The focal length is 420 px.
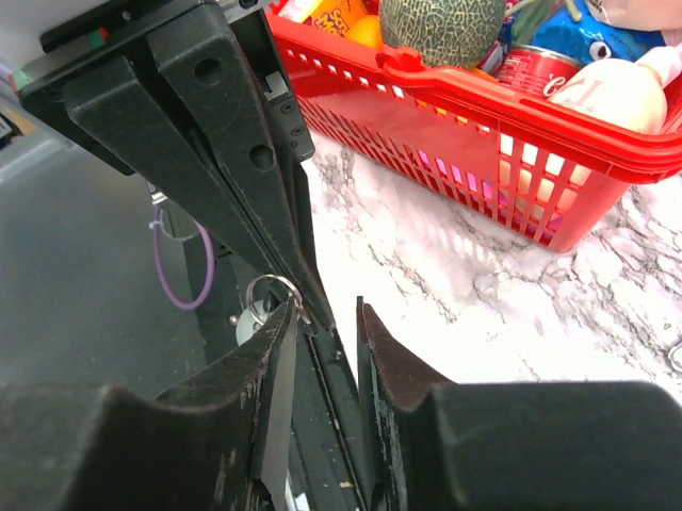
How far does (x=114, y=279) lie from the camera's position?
0.573m

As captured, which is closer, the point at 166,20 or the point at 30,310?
the point at 166,20

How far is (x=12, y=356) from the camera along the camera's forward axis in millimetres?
589

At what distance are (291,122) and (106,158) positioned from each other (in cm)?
7.1

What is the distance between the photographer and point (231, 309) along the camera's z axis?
19.48 inches

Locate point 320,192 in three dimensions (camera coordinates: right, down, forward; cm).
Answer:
(-2.9, -8.0, 51.1)

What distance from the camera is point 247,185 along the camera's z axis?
143 mm

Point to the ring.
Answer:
(272, 293)

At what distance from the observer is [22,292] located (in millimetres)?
626

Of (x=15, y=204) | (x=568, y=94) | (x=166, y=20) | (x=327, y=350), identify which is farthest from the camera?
(x=15, y=204)

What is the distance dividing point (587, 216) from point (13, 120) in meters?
1.901

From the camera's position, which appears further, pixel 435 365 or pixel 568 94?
pixel 435 365

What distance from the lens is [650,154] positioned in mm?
172

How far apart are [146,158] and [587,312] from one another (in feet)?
1.256

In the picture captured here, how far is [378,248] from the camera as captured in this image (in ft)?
1.516

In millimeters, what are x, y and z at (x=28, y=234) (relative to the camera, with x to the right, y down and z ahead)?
(-509, -37, 667)

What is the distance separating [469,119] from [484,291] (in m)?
0.206

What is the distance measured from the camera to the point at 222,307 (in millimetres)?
500
